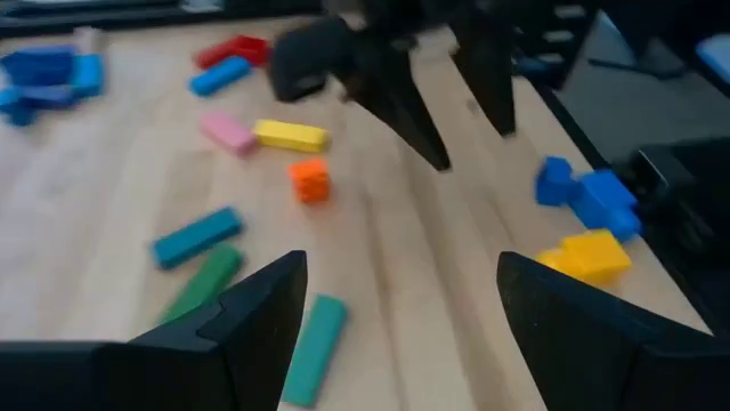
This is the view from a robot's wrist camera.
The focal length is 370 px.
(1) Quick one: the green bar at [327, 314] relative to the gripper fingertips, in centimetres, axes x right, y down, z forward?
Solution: (-3.9, 5.6, 15.2)
